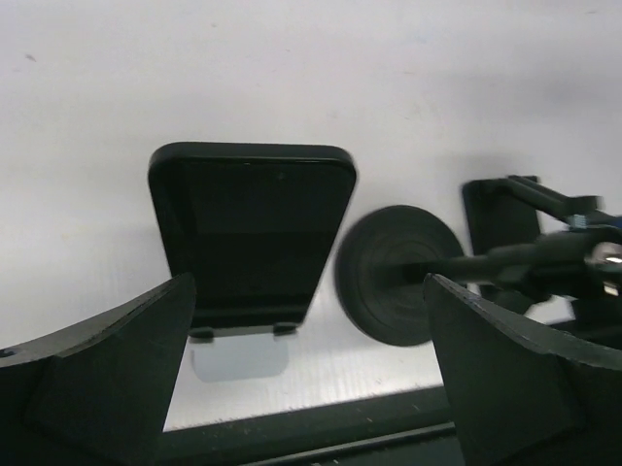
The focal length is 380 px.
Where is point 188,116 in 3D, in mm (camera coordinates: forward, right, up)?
(288, -95, 94)

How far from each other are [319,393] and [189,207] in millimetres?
198

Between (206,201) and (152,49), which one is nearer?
(206,201)

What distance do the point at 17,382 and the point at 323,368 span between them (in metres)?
0.243

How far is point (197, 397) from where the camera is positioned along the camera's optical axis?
0.868ft

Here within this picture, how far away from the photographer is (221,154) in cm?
12.1

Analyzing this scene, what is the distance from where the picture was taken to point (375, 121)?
32.2 centimetres

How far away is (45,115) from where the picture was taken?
267 mm

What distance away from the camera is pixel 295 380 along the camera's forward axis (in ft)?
0.920

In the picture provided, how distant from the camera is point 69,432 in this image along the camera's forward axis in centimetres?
7.3

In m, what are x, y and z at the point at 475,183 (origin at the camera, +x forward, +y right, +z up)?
(0.327, 0.140, 0.048)

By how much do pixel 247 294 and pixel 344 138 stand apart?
0.547 ft

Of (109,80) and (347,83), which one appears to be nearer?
(109,80)

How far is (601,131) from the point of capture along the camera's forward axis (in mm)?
375

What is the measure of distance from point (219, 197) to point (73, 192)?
18.5cm

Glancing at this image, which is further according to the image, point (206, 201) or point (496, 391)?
point (206, 201)

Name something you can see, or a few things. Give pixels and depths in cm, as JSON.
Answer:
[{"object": "flat black rectangular phone", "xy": [253, 228], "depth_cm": 15.8}]

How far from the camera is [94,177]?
0.881 feet
